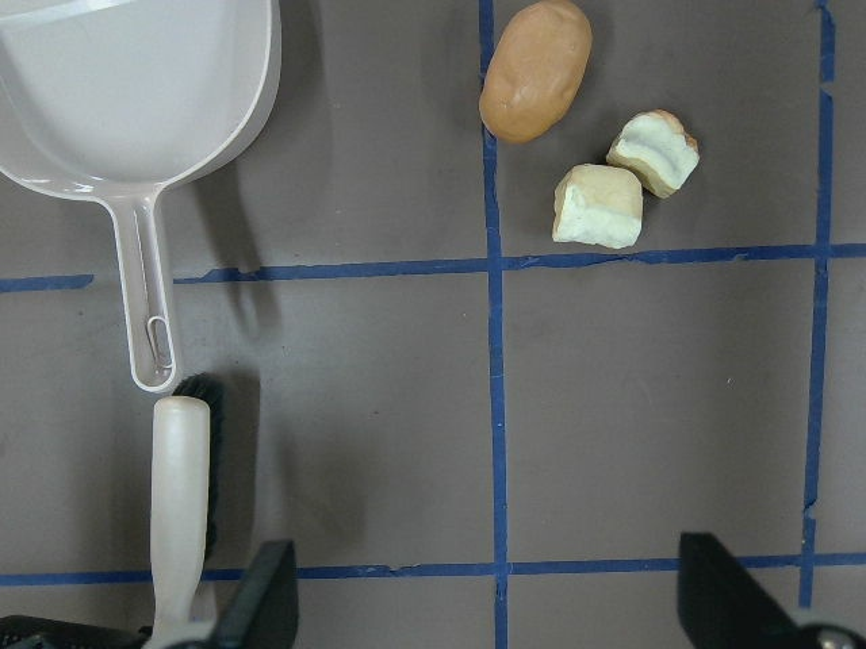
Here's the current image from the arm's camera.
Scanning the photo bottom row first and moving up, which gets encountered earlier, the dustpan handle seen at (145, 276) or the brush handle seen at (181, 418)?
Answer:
the brush handle
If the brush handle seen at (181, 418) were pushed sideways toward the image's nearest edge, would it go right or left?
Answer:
left
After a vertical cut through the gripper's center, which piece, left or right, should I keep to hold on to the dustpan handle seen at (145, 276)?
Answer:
left
